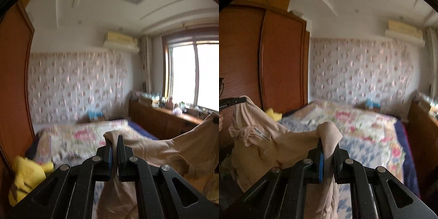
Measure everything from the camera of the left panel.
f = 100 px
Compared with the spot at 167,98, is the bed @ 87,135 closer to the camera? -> Yep
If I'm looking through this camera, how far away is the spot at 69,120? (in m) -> 2.060 meters
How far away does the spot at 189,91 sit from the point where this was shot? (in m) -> 1.502 meters
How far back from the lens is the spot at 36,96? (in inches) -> 66.5 inches
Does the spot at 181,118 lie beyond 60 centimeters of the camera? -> Yep
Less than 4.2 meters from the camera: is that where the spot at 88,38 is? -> Yep
